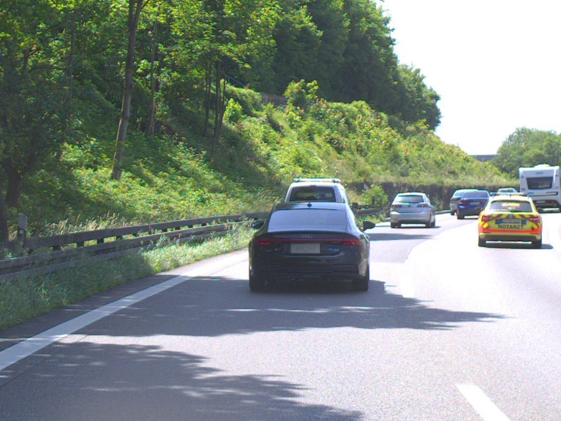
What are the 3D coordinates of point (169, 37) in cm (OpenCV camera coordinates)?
(-477, -741, 7335)

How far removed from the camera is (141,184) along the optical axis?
6423cm

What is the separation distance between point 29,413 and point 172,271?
829 inches

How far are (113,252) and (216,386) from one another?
16201 mm

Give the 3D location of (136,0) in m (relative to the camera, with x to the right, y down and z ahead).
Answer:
(-6.62, -9.60, 78.15)

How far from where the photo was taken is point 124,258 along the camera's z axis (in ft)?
99.8

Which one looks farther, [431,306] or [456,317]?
[431,306]

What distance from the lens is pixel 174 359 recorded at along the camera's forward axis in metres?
15.8

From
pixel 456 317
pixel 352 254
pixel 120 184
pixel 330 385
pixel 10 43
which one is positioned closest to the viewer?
pixel 330 385

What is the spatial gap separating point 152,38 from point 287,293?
39.9m

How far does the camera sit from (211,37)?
67120mm

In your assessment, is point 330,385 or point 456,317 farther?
point 456,317

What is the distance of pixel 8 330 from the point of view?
18.4m

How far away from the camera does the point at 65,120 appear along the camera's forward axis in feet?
172

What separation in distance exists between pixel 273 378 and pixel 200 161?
193 feet

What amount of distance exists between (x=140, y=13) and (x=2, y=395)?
6128 centimetres

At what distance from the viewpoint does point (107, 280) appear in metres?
26.0

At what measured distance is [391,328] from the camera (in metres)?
19.6

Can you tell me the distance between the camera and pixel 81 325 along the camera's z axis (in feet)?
64.8

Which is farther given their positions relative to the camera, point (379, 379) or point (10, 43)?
point (10, 43)

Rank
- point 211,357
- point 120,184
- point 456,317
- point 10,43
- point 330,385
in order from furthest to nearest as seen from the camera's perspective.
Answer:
point 120,184 > point 10,43 > point 456,317 > point 211,357 > point 330,385

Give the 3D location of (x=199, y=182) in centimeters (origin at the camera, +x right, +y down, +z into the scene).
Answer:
(-333, -113, 6989)

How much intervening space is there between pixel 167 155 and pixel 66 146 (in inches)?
638
